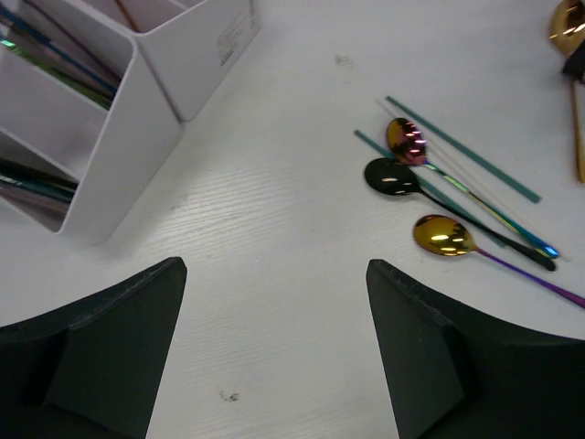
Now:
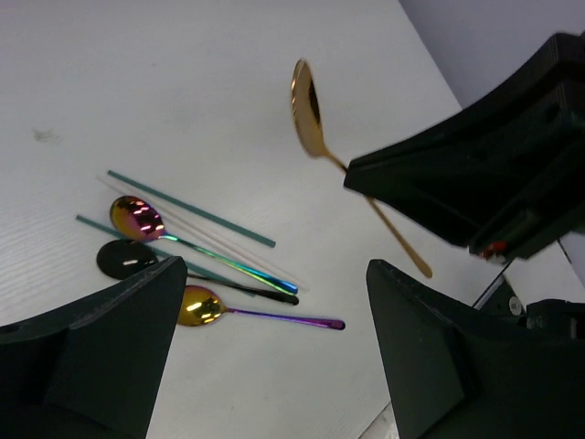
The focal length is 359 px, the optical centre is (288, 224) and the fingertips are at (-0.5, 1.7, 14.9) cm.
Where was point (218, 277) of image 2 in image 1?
[469, 216]
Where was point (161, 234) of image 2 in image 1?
[423, 162]
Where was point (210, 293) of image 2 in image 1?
[461, 228]
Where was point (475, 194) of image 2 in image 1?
out of view
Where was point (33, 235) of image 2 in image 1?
[320, 141]
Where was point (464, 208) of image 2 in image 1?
out of view
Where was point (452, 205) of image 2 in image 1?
out of view
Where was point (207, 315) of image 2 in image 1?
[451, 249]
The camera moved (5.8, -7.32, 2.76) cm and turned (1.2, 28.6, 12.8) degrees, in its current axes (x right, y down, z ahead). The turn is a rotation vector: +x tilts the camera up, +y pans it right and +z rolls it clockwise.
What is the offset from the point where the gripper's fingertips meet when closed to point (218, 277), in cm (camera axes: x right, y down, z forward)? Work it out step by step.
In image 1: (469, 216)
Lens distortion: small
Without the rotation = (469, 216) rotated by (-1.2, -28.6, -12.8) degrees = (273, 207)
Shift in y = 207 - 277 = -70 px
Pixels from centre = 207 - 224 = -17 px
Depth = (focal length × move down - pixels from centre × move ahead) / shift = (359 × (-7.32) - (-17) × 2.76) / (-70) = (-2627.88 - (-46.92)) / (-70) = -2580.96 / (-70) = 36.9 cm
Right of the camera = (x - centre x) × depth / focal length = (218 - 288) × 36.9 / 359 = -7.2 cm
Down from the camera = (y - centre y) × depth / focal length = (277 - 224) × 36.9 / 359 = 5.4 cm
Offset = (right, down, depth) - fingertips = (-7.2, 5.4, 36.9) - (-0.5, 1.7, 14.9) = (-6.7, 3.7, 22.0) cm
Between the fingers? no
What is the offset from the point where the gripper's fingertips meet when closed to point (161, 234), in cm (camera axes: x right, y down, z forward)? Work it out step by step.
In image 1: (423, 162)
Lens distortion: small
Without the rotation = (423, 162) rotated by (-1.2, -28.6, -12.8) degrees = (224, 165)
Shift in y = 165 - 234 = -69 px
Pixels from centre = 165 - 224 = -59 px
Depth = (focal length × move down - pixels from centre × move ahead) / shift = (359 × (-7.32) - (-59) × 2.76) / (-69) = (-2627.88 - (-162.84)) / (-69) = -2465.04 / (-69) = 35.7 cm
Right of the camera = (x - centre x) × depth / focal length = (161 - 288) × 35.7 / 359 = -12.6 cm
Down from the camera = (y - centre y) × depth / focal length = (234 - 224) × 35.7 / 359 = 1.0 cm
Offset = (right, down, depth) - fingertips = (-12.6, 1.0, 35.7) - (-0.5, 1.7, 14.9) = (-12.1, -0.7, 20.8) cm
Between the fingers? no
